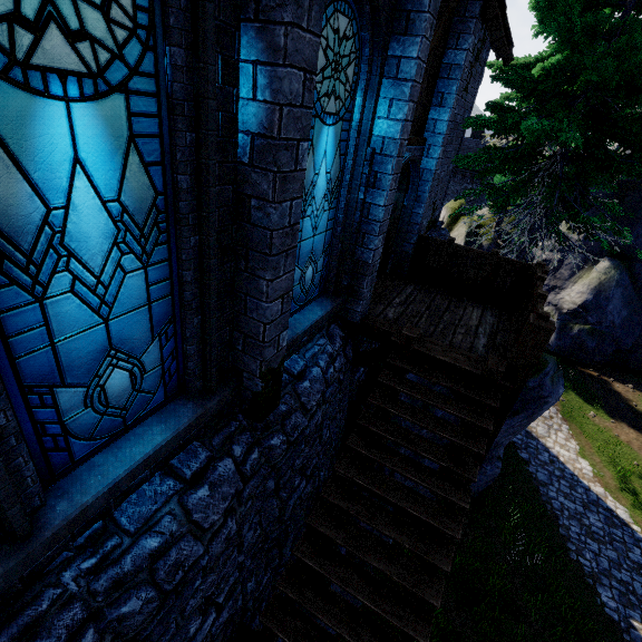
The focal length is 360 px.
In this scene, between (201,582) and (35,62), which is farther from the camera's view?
(201,582)

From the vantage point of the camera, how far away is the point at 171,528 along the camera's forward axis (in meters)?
3.40

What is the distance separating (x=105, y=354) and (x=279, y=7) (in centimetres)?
273

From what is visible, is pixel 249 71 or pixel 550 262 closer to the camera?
pixel 249 71

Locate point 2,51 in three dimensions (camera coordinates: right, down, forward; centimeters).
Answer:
(-143, -121, 158)

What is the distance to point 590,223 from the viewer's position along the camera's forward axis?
317 inches

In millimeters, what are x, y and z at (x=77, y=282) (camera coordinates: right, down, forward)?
(-1548, -248, 2271)

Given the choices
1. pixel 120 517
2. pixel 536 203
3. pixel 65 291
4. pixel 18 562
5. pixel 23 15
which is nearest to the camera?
pixel 23 15

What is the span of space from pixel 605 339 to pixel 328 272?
23508 millimetres

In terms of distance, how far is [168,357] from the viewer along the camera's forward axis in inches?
128

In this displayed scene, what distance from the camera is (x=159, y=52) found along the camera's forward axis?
2180 millimetres

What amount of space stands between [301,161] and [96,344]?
218cm

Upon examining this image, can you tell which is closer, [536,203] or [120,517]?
[120,517]

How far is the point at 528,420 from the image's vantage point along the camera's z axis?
1028cm

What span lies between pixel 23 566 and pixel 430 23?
681 cm

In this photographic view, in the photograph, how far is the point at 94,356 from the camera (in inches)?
101

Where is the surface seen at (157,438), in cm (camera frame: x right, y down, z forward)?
(-147, 105, 325)

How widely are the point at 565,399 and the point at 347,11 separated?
20717mm

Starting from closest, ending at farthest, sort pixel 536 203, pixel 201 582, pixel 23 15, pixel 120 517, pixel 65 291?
pixel 23 15
pixel 65 291
pixel 120 517
pixel 201 582
pixel 536 203

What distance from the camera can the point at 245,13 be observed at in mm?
2484

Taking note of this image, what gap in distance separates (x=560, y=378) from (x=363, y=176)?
885 cm

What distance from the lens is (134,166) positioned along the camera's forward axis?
7.57 feet

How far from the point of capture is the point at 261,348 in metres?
3.79
